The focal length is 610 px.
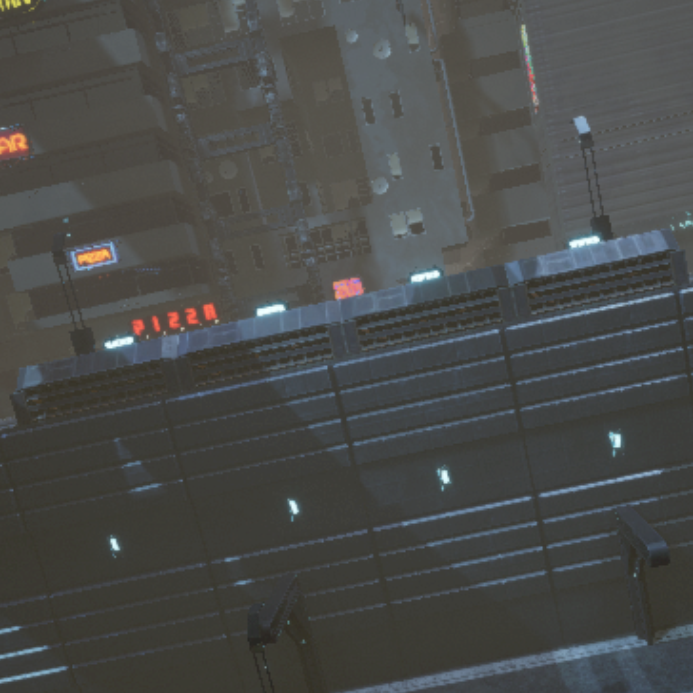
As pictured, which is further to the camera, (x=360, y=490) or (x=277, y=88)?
(x=277, y=88)

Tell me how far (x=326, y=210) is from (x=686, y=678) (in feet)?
98.3

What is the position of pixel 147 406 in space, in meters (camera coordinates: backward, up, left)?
(-22.27, -2.19, 6.69)

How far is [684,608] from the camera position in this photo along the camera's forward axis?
19.9 metres

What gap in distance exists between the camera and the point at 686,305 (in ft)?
63.0

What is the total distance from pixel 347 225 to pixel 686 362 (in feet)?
66.1

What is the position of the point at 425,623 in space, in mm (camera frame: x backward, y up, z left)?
(-21450, -10210, -2942)

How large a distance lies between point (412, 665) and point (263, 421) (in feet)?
34.6

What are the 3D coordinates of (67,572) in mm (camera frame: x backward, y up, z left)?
(-23356, -8313, 9923)

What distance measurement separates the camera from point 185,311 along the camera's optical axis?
34817 mm

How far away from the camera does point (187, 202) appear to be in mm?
33915

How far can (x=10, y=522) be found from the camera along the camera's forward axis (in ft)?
76.5

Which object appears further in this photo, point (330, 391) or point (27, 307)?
point (27, 307)

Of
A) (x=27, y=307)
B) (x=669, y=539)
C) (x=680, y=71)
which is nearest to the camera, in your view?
(x=669, y=539)

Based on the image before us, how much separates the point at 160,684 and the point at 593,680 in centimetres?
1574

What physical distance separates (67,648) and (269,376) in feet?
41.3

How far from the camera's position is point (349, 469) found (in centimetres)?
2153

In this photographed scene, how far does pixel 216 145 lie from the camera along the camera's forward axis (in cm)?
3442

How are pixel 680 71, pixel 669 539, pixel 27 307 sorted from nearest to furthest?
pixel 669 539 → pixel 680 71 → pixel 27 307

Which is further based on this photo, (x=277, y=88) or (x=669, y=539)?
(x=277, y=88)

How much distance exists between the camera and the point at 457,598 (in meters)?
21.0

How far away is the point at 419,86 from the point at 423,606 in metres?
25.4

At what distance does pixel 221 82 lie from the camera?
34.1m
